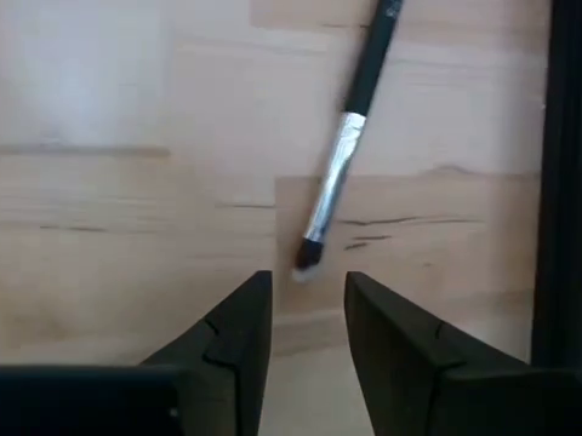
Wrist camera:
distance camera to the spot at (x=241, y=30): 12 cm
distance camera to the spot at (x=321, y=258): 13 cm
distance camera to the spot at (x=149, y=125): 11 cm
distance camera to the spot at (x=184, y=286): 12 cm
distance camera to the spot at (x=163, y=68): 11 cm
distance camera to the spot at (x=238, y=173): 12 cm
